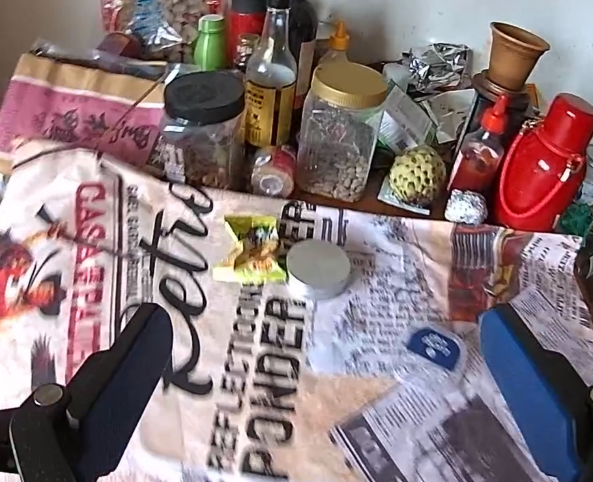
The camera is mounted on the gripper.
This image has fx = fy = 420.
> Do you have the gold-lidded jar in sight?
yes
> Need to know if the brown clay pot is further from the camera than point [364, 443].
yes
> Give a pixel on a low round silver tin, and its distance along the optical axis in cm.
[318, 267], 43.8 cm
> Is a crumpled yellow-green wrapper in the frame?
yes
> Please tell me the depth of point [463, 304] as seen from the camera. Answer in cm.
around 43.9 cm
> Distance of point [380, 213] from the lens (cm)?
around 53.3 cm
